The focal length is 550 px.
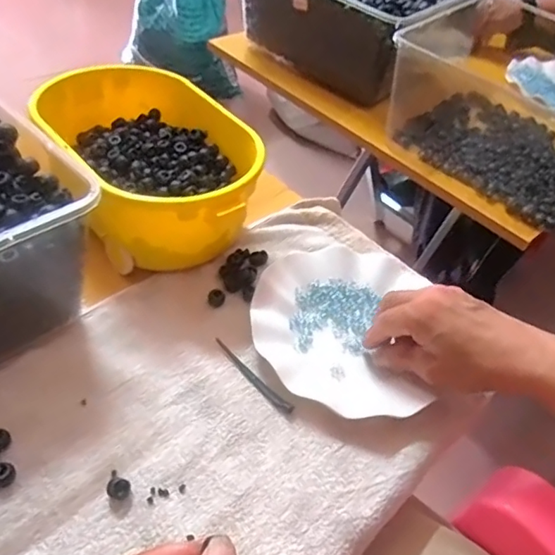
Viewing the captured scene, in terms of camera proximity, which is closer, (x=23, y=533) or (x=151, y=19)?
(x=23, y=533)

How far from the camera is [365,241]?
0.602 meters

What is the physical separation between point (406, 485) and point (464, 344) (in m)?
0.116

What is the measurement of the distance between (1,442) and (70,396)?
0.185ft

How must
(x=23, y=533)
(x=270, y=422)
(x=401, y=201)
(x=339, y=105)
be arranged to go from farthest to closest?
(x=401, y=201) > (x=339, y=105) > (x=270, y=422) > (x=23, y=533)

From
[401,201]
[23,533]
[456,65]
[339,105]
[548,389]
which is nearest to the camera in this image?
[23,533]

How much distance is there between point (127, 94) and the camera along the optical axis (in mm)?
601

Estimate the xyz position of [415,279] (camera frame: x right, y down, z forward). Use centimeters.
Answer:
(14.0, 0.2, 55.7)

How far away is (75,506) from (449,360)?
0.926 feet

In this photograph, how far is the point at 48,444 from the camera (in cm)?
39.6

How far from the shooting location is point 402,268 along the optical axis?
1.837 ft

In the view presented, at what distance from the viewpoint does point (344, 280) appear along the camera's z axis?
53.5cm

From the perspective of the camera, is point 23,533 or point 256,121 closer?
point 23,533

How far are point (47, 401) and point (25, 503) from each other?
0.252 feet

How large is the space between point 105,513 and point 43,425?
8.3 centimetres

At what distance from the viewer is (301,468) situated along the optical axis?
409 millimetres

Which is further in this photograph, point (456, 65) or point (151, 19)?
point (151, 19)

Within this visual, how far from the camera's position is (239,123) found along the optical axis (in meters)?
0.532

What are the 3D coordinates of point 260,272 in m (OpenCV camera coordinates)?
(-0.016, -0.004, 0.523)

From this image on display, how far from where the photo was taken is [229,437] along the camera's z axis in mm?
419

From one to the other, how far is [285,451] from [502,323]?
190 millimetres

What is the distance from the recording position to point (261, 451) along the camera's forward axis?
1.363 ft

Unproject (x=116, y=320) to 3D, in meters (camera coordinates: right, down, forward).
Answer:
(-0.140, 0.038, 0.478)
